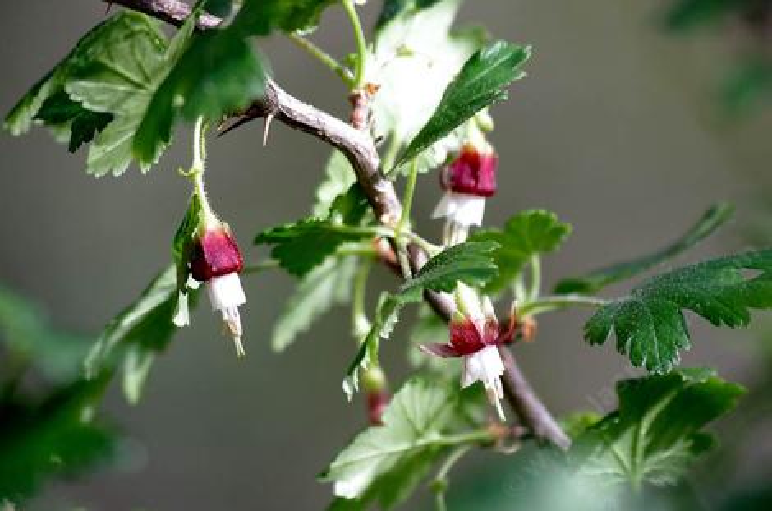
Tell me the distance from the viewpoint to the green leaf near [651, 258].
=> The depth is 9 inches.
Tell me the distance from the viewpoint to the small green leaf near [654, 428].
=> The depth is 8 inches.
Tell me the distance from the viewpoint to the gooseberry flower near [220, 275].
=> The depth is 7 inches.
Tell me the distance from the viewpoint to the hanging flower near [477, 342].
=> The depth is 8 inches.
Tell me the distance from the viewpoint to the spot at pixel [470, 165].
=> The depth is 8 inches.
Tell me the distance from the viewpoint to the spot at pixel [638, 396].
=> The depth is 8 inches.
